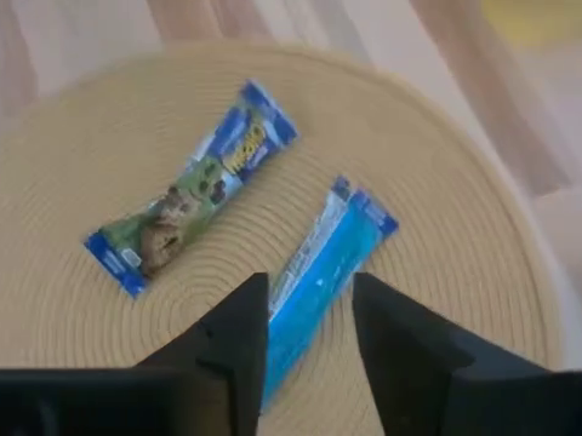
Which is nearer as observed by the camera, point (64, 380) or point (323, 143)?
point (64, 380)

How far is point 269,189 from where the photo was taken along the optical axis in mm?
236

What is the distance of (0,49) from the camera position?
0.277 metres

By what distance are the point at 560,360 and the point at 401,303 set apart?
17.5 cm

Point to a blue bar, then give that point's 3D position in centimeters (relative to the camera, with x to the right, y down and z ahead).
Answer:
[327,257], at (1.9, 2.0, 20.1)

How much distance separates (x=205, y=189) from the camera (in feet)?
0.717

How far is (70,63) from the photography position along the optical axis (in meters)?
0.270

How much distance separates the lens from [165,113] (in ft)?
0.829

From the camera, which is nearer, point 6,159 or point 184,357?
point 184,357

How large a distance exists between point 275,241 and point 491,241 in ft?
0.400

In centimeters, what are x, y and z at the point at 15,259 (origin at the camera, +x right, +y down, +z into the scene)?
(-16.4, 2.5, 22.5)

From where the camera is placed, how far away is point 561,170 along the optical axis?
0.240 meters

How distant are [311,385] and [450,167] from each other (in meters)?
0.150

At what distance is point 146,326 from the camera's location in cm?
21.2

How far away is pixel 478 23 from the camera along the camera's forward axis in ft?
0.901

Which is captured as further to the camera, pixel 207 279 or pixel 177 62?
pixel 177 62

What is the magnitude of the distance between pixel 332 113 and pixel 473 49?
109 millimetres

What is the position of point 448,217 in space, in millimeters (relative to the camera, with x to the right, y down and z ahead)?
(90, 0, 229)
